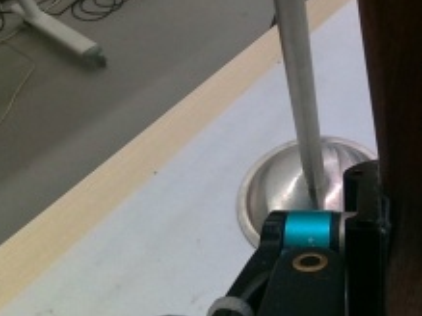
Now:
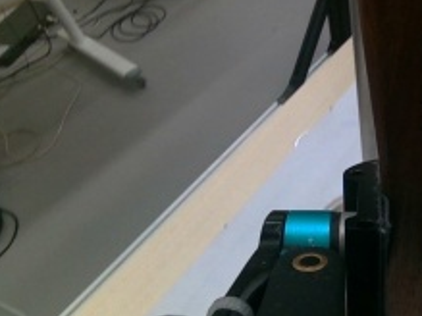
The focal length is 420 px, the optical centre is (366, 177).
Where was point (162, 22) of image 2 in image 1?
[127, 2]
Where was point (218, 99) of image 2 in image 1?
[182, 80]
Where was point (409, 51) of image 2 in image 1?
on the gripper
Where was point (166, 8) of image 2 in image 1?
out of view
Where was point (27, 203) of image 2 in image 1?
out of view
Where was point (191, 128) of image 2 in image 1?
[152, 108]
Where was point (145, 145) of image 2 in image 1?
[102, 125]
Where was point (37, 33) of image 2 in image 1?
out of view
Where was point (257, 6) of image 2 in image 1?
out of view
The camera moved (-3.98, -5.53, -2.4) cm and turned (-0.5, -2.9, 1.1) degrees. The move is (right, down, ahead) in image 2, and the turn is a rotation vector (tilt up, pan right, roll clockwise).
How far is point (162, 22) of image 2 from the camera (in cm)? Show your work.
In image 1: (127, 2)
Lens distortion: small
Without the rotation = (127, 2) rotated by (0.5, 2.9, -1.1) degrees = (150, 7)
Shift in y = 7 - 22 = -15 px
Pixels from centre = 7 - 177 = -170 px
Depth = (focal length * move down - pixels from centre * move ahead) / shift = (420 * (-5.53) - (-170) * (-2.4)) / (-15) = (-2322.6 - 408) / (-15) = -2730.6 / (-15) = 182.0 cm
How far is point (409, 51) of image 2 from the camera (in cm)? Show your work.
In image 1: it moves with the camera, so can't triangulate
Depth by eye: about 6.4 cm
